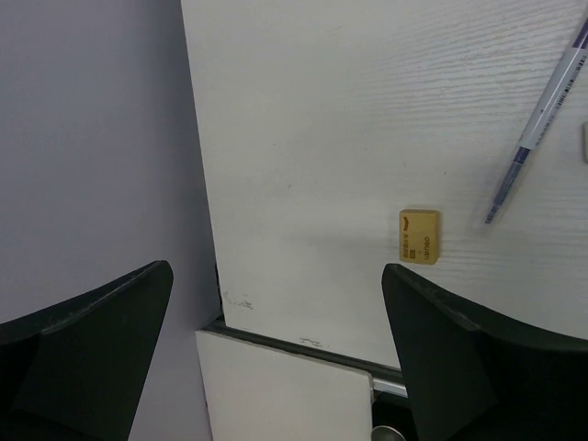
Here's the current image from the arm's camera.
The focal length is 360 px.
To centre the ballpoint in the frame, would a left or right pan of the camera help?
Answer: Right
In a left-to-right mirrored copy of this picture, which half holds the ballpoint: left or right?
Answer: Left
